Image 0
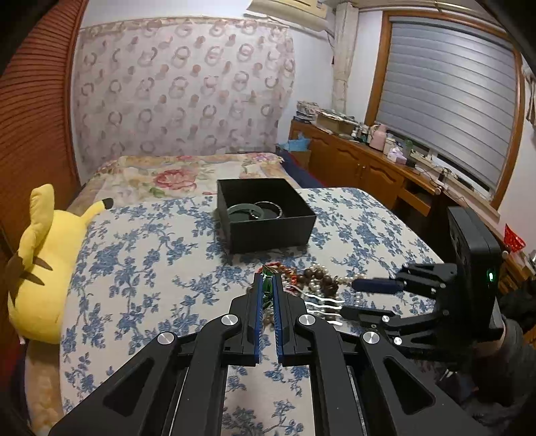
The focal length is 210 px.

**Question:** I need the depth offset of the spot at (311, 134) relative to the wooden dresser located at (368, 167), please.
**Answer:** Roughly 0.52 m.

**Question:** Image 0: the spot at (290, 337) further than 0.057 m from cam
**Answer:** Yes.

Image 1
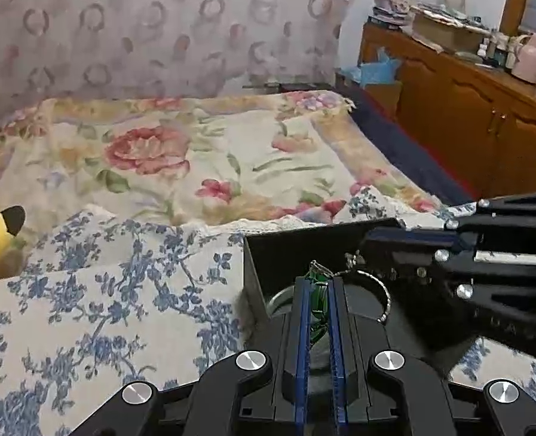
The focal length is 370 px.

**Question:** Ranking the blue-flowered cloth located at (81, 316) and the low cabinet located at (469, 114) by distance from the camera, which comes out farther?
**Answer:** The low cabinet.

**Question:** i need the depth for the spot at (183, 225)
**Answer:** Roughly 0.75 m.

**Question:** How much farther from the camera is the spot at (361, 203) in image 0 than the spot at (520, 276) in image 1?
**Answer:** 0.37 m.

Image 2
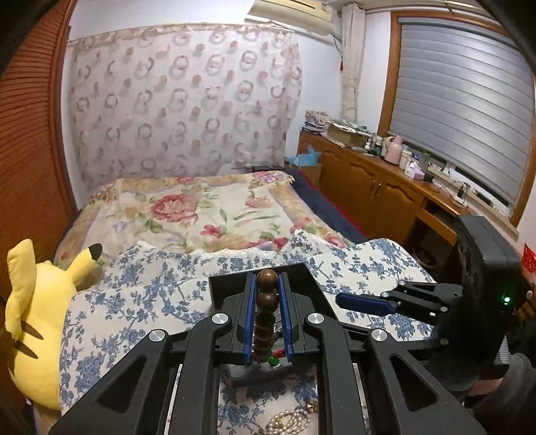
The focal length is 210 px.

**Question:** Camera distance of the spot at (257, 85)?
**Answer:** Roughly 1.64 m.

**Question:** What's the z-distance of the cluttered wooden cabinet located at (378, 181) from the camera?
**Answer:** Roughly 1.35 m.

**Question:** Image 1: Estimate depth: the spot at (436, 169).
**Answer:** Roughly 1.05 m.

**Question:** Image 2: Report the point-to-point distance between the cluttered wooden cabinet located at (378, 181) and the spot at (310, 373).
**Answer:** Roughly 1.48 m.

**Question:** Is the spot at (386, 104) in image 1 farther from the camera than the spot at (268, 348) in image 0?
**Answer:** Yes.

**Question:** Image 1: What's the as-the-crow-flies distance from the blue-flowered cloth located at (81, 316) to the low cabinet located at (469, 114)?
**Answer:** Roughly 1.67 m.

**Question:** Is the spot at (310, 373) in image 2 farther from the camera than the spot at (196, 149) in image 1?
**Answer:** No.

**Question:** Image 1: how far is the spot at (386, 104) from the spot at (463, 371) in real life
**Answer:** Roughly 1.84 m.

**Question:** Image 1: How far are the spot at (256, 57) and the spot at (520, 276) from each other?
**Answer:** Roughly 2.08 m.

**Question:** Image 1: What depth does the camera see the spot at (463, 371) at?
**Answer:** Roughly 0.24 m.

